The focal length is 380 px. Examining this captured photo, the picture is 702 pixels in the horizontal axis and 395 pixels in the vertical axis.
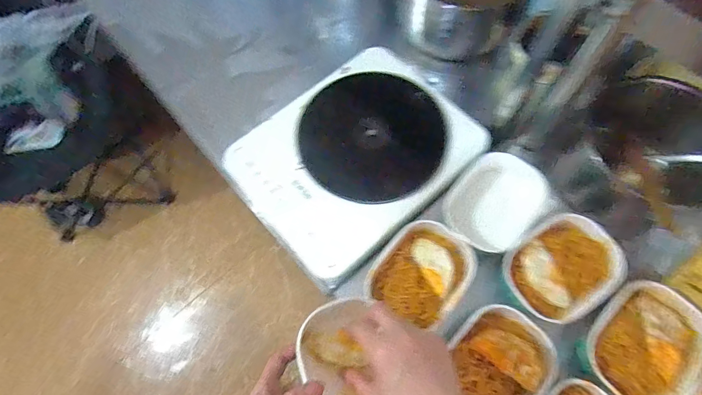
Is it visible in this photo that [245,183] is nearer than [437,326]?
No

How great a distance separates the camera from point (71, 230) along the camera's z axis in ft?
4.260

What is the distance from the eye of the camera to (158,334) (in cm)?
118.1

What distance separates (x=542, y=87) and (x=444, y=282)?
26.4 cm

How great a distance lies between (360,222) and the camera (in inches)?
19.41

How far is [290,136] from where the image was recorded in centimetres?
53.6

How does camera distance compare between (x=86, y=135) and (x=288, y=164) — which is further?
(x=86, y=135)

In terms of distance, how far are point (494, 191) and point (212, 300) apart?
0.990 meters

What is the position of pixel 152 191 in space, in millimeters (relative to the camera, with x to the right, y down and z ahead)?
(-756, -23, 1432)

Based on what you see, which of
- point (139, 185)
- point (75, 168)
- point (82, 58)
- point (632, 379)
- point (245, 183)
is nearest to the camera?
point (632, 379)

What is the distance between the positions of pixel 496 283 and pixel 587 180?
18.5 cm

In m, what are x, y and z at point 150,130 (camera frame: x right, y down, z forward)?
(-0.736, -0.245, 1.381)

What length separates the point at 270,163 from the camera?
528 millimetres

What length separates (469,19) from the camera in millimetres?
600

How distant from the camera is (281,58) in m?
0.691

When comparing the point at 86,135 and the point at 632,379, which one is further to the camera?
the point at 86,135

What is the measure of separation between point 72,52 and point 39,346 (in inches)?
35.53

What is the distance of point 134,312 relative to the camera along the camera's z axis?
3.913ft

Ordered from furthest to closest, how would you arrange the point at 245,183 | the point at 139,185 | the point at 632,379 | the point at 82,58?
the point at 139,185 > the point at 82,58 > the point at 245,183 > the point at 632,379

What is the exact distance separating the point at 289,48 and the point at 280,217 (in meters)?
0.365

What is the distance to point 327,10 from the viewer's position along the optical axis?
76.9 cm

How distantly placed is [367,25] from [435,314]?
57.6 cm

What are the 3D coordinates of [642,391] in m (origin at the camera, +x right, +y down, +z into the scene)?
(0.312, 0.208, 0.403)
